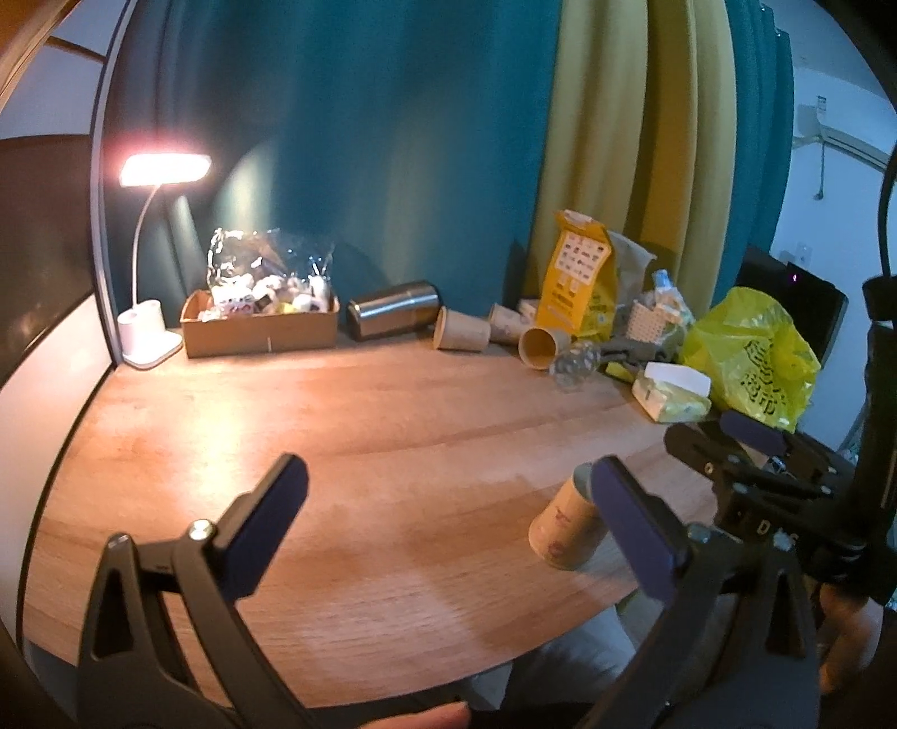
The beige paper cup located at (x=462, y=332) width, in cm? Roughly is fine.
6 centimetres or so.

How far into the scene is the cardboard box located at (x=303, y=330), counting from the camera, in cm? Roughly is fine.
Approximately 49 centimetres.

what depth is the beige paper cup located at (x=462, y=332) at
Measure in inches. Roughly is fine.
I'd estimate 22 inches.

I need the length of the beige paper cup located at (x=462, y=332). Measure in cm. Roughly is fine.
About 9 centimetres.

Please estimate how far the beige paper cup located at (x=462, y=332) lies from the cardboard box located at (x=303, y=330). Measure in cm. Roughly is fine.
Straight line: 25 centimetres.

